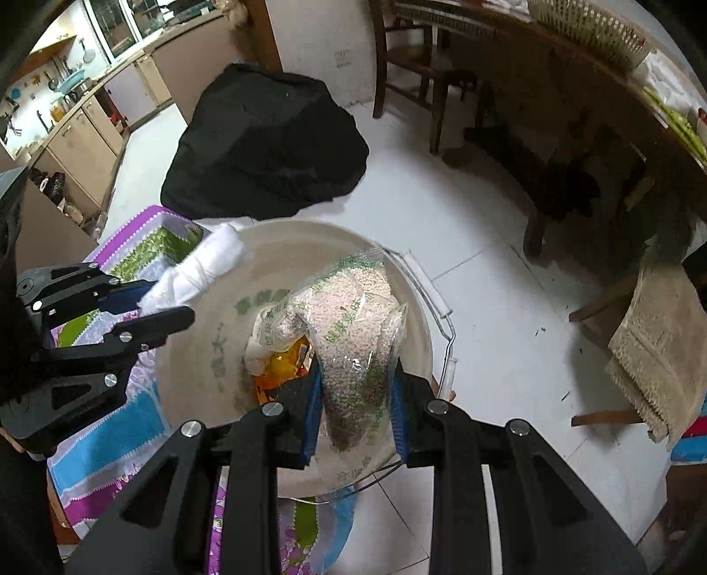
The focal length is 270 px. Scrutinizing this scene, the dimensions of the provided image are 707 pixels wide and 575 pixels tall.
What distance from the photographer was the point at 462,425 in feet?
0.223

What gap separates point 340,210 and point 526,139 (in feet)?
2.403

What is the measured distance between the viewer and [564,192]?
0.657 meters

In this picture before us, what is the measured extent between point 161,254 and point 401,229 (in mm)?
726

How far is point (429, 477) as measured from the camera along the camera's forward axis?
574 mm

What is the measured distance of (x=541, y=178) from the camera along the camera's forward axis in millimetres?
680

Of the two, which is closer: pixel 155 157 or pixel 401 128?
pixel 401 128

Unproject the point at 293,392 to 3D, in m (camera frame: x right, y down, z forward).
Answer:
(-0.022, 0.035, 0.091)

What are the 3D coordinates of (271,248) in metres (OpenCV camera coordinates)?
(-0.081, -0.044, 0.250)

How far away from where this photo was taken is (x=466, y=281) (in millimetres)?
775

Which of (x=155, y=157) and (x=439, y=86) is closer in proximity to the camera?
(x=439, y=86)

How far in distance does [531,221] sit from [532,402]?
567 millimetres

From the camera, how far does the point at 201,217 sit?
955mm

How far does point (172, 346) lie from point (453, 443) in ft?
0.800

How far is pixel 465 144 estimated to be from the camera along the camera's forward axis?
2.988ft

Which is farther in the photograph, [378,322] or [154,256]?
[154,256]

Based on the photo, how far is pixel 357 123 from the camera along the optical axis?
113.9cm

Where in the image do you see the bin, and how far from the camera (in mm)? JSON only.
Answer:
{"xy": [203, 354], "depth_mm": 254}

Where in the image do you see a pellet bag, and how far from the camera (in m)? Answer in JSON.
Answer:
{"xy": [354, 327], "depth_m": 0.122}
